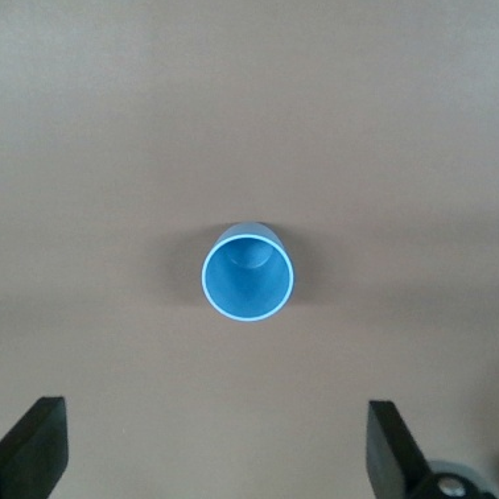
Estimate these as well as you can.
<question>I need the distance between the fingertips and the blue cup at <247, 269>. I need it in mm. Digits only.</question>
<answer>374</answer>
